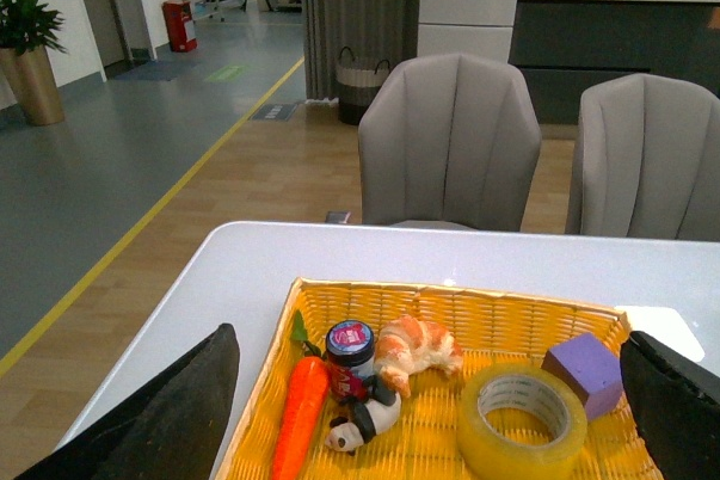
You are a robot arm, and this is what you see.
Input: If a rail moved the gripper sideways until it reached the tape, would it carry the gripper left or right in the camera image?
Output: right
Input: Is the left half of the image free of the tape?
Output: yes
